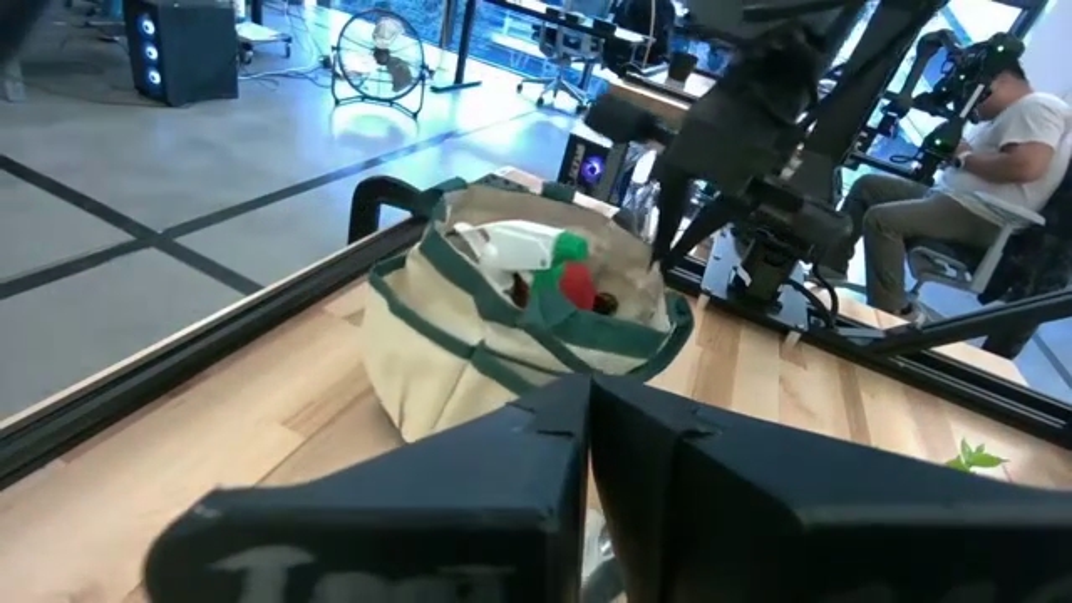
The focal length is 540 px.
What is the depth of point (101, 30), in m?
3.263
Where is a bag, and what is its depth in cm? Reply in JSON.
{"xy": [463, 350], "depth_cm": 30.4}
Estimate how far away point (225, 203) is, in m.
2.297
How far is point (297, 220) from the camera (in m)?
2.326
